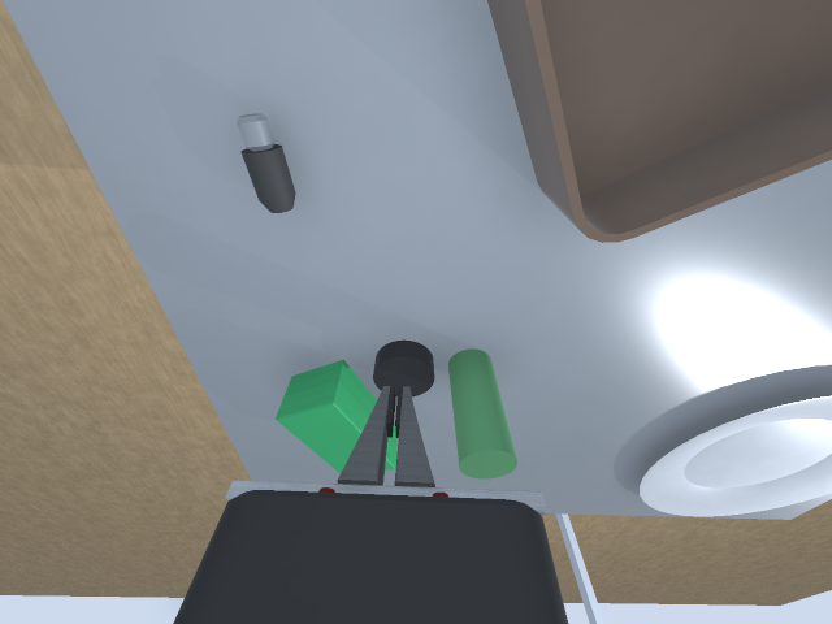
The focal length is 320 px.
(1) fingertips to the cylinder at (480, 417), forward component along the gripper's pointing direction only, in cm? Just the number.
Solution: 3.0
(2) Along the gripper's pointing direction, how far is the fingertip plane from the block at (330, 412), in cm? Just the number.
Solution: 4.4
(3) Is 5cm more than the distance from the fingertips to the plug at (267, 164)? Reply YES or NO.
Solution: NO
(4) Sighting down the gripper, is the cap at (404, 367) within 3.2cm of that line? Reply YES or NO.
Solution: NO
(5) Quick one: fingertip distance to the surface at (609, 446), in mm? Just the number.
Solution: 308
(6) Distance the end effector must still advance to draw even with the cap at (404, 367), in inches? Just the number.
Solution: 2.8
